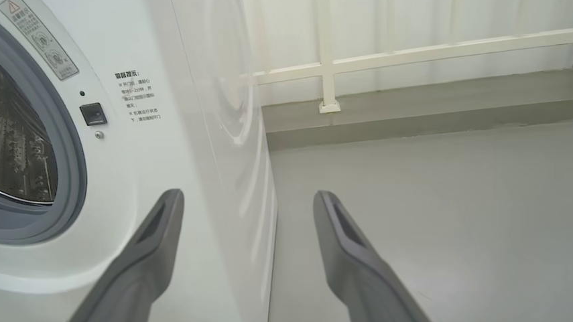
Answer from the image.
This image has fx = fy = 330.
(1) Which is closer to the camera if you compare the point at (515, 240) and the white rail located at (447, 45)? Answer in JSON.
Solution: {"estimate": "point at (515, 240)"}
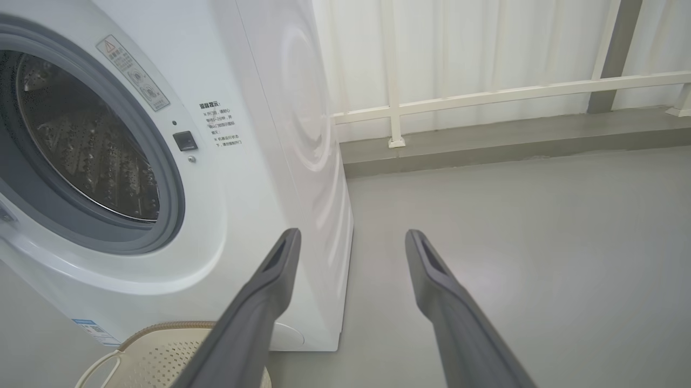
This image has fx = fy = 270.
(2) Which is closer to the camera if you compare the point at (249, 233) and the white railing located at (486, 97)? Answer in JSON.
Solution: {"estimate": "point at (249, 233)"}
